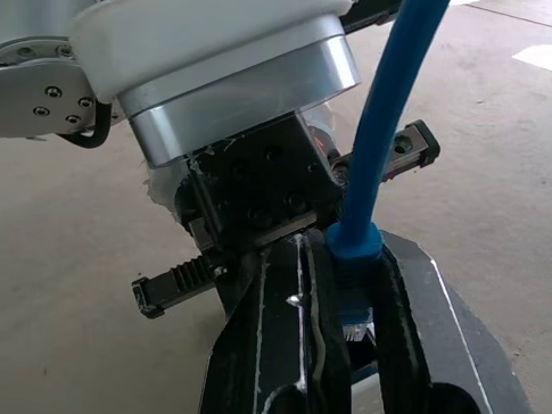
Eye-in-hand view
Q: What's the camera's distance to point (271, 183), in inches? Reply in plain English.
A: I'd estimate 4.8 inches.
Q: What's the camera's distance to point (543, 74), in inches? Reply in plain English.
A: I'd estimate 9.0 inches.
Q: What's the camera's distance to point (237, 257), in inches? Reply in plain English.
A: I'd estimate 5.0 inches.
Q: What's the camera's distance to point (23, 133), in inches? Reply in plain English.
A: I'd estimate 6.6 inches.
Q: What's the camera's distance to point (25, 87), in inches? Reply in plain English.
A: I'd estimate 6.1 inches.
